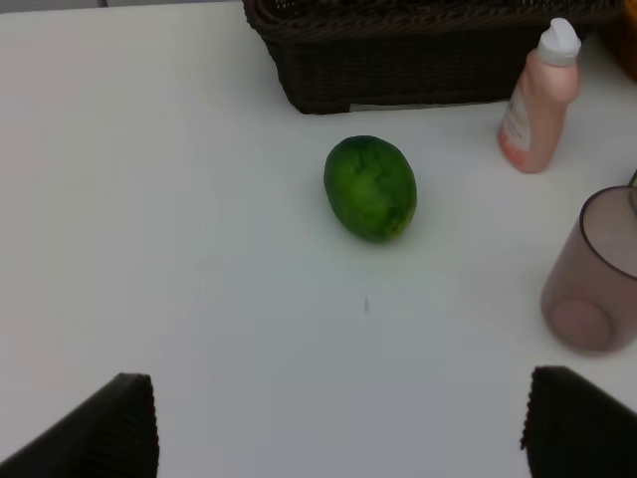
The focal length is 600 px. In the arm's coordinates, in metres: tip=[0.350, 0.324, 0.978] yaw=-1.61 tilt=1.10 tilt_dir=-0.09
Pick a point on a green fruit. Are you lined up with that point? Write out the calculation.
Green fruit: at (370, 188)
Where the gripper would land if it went straight down: below the picture
Offset right in the picture ≈ 0.048 m
Offset up in the picture ≈ 0.242 m
Picture right, in the arm's axes = (cos(yaw), sin(yaw)) = (cos(-1.61), sin(-1.61)) = (-0.039, -0.999)
Picture up, in the arm's axes = (-sin(yaw), cos(yaw)) = (0.999, -0.039)
Move = offset right × picture right + offset up × picture up = 0.048 × (-0.039, -0.999) + 0.242 × (0.999, -0.039) = (0.240, -0.057) m
Target = tip + move = (0.350, 0.324) + (0.240, -0.057) = (0.590, 0.267) m
Distance to move = √(0.240² + (-0.057)²) = 0.247 m
Lined up (within 0.02 m)? 0.247 ≥ 0.02, so no
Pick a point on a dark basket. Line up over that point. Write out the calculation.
Dark basket: at (418, 70)
Where the gripper would land if it went straight down: below the picture
Offset right in the picture ≈ 0.093 m
Offset up in the picture ≈ 0.369 m
Picture right, in the arm's axes = (cos(yaw), sin(yaw)) = (cos(-1.61), sin(-1.61)) = (-0.039, -0.999)
Picture up, in the arm's axes = (-sin(yaw), cos(yaw)) = (0.999, -0.039)
Move = offset right × picture right + offset up × picture up = 0.093 × (-0.039, -0.999) + 0.369 × (0.999, -0.039) = (0.365, -0.107) m
Target = tip + move = (0.350, 0.324) + (0.365, -0.107) = (0.715, 0.217) m
Distance to move = √(0.365² + (-0.107)²) = 0.380 m
Lined up before moving (within 0.02 m)? 0.380 ≥ 0.02, so no
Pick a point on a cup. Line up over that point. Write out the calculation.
Cup: at (597, 280)
Where the gripper would land if it went straight down: below the picture
Offset right in the picture ≈ 0.163 m
Offset up in the picture ≈ 0.141 m
Picture right, in the arm's axes = (cos(yaw), sin(yaw)) = (cos(-1.61), sin(-1.61)) = (-0.039, -0.999)
Picture up, in the arm's axes = (-sin(yaw), cos(yaw)) = (0.999, -0.039)
Move = offset right × picture right + offset up × picture up = 0.163 × (-0.039, -0.999) + 0.141 × (0.999, -0.039) = (0.135, -0.168) m
Target = tip + move = (0.350, 0.324) + (0.135, -0.168) = (0.485, 0.156) m
Distance to move = √(0.135² + (-0.168)²) = 0.216 m
Lined up before moving (within 0.02 m)? 0.216 ≥ 0.02, so no
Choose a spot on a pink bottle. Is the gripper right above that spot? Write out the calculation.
Pink bottle: at (537, 111)
Where the gripper would land if it went straight down: below the picture
Offset right in the picture ≈ 0.170 m
Offset up in the picture ≈ 0.301 m
Picture right, in the arm's axes = (cos(yaw), sin(yaw)) = (cos(-1.61), sin(-1.61)) = (-0.039, -0.999)
Picture up, in the arm's axes = (-sin(yaw), cos(yaw)) = (0.999, -0.039)
Move = offset right × picture right + offset up × picture up = 0.170 × (-0.039, -0.999) + 0.301 × (0.999, -0.039) = (0.294, -0.182) m
Target = tip + move = (0.350, 0.324) + (0.294, -0.182) = (0.644, 0.142) m
Distance to move = √(0.294² + (-0.182)²) = 0.346 m
Lined up (within 0.02 m)? 0.346 ≥ 0.02, so no
